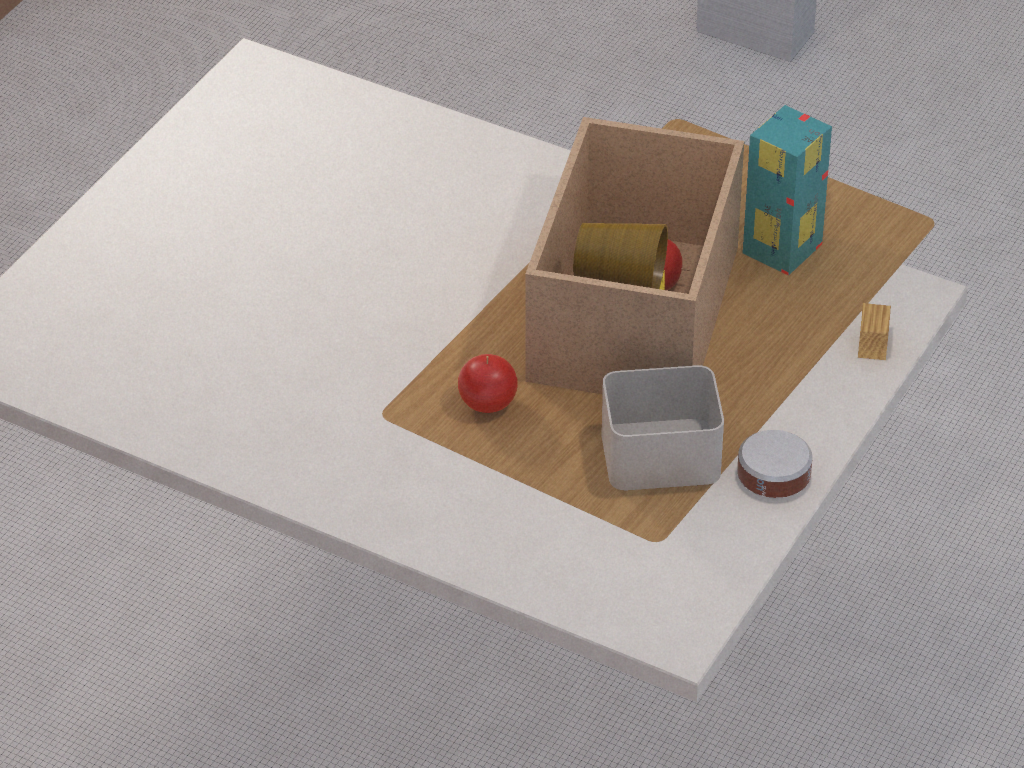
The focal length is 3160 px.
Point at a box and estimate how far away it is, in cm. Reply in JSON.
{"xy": [786, 189], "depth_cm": 381.6}
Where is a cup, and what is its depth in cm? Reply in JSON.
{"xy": [622, 253], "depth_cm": 368.4}
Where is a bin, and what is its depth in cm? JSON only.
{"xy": [662, 427], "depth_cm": 370.1}
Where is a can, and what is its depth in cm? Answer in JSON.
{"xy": [774, 464], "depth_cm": 361.0}
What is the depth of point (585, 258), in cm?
369.9
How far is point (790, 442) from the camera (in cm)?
363.6
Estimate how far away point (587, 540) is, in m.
3.571
